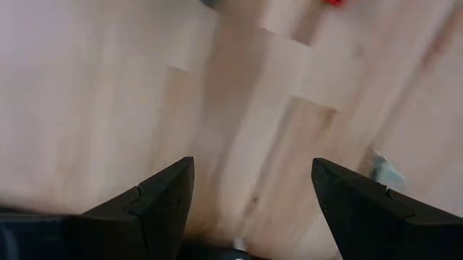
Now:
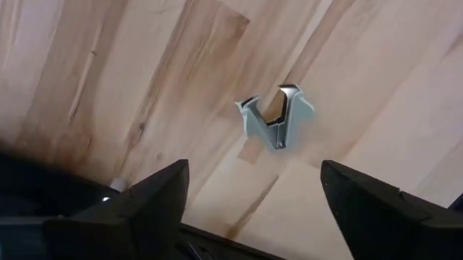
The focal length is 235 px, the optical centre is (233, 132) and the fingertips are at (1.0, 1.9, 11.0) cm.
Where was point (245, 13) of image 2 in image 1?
[333, 107]
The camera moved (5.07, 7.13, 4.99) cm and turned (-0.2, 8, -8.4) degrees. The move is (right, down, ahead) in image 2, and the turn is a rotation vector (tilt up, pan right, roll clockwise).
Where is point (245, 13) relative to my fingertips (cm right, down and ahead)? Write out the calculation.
Match in image 1: (333, 107)
Lens distortion: small
With the camera's turn undone = (333, 107) rotated by (0.2, -8, 8.4) degrees = (299, 119)
Disparity in y = 119 - 13 = 106 px
Pixels from centre = 119 - 132 = -13 px
Depth = (focal length * move down - pixels from centre * move ahead) / disparity = (235 * 7.13 - (-13) * 4.99) / 106 = (1675.55 - (-64.87)) / 106 = 1740.42 / 106 = 16.4 cm
Right of the camera = (x - centre x) * depth / focal length = (245 - 233) * 16.4 / 235 = 0.8 cm
Down from the camera = (y - centre y) * depth / focal length = (13 - 132) * 16.4 / 235 = -8.3 cm
From the fingertips = (right, down, depth) - fingertips = (0.8, -8.3, 16.4) - (1.0, 1.9, 11.0) = (-0.2, -10.2, 5.4) cm
Would the fingertips close on that exact spot? no
